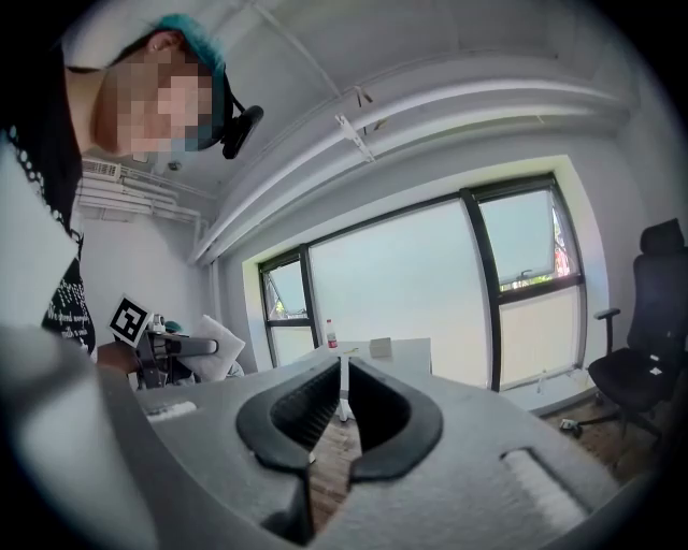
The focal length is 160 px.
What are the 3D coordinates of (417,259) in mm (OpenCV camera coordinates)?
(609, -129, 1317)

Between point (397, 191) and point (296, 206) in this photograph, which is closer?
point (397, 191)

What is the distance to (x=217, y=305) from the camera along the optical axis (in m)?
2.059

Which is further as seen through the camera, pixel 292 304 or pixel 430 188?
pixel 292 304

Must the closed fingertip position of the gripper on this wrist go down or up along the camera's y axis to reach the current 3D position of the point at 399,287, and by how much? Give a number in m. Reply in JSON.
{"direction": "down", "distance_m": 0.059}

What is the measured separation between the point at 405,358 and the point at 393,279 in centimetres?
78.0

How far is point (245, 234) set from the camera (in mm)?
1758

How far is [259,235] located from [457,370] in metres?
2.472

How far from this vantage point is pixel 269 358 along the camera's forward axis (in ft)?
6.640

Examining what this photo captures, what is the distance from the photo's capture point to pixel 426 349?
79.0 cm

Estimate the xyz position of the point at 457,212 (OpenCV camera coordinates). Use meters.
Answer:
(0.929, -0.523, 1.157)

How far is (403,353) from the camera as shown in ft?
2.640

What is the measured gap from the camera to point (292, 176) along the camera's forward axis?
1087 mm

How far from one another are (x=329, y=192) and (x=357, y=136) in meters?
0.615

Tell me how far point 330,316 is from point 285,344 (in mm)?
895

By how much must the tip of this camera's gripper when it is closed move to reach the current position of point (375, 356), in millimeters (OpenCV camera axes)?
(169, 396, 726)

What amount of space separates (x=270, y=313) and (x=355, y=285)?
1.369 meters

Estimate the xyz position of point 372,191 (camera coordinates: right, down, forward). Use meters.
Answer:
(0.198, -0.626, 1.140)

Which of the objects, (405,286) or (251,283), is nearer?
(405,286)

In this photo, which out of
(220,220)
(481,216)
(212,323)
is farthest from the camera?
(220,220)

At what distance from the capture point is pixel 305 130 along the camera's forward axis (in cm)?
130.9

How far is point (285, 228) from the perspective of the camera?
1575 millimetres

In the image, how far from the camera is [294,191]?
1.143 meters

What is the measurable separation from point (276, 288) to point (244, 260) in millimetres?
586

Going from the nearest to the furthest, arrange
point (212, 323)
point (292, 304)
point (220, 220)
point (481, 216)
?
point (212, 323) → point (481, 216) → point (220, 220) → point (292, 304)

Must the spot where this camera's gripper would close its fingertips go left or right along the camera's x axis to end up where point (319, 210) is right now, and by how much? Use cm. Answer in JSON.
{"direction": "left", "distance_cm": 22.7}

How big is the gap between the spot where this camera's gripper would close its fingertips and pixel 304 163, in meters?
1.295
